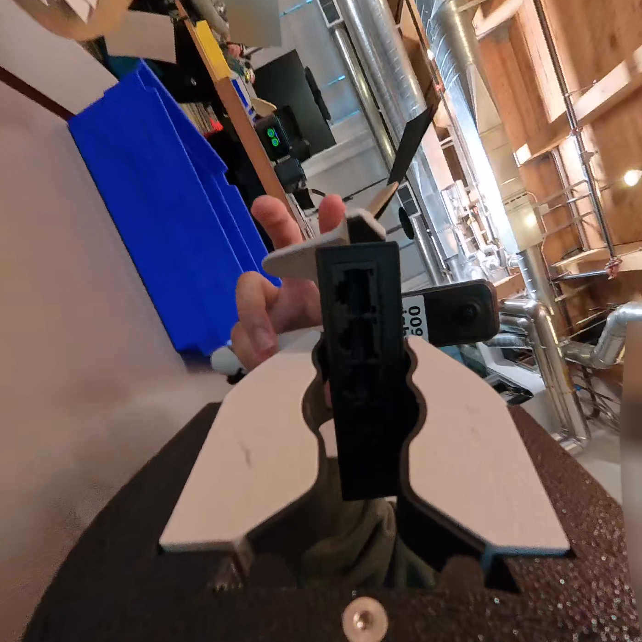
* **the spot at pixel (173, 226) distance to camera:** 0.416 metres.
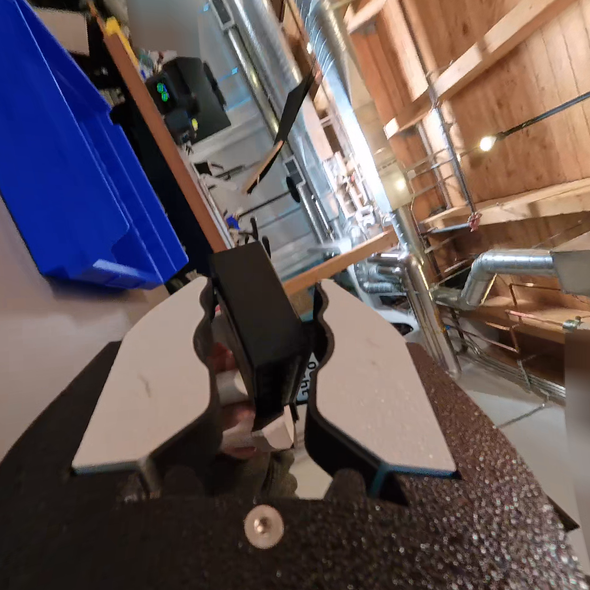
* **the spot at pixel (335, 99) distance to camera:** 3.722 metres.
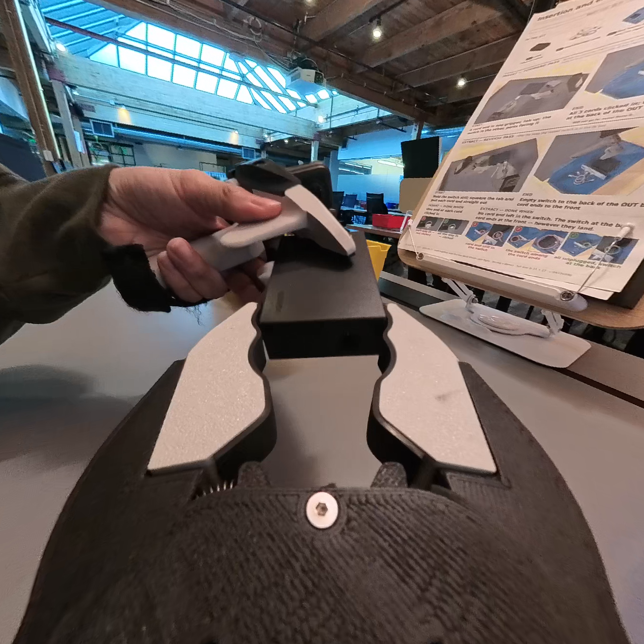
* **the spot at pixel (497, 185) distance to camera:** 0.386 metres.
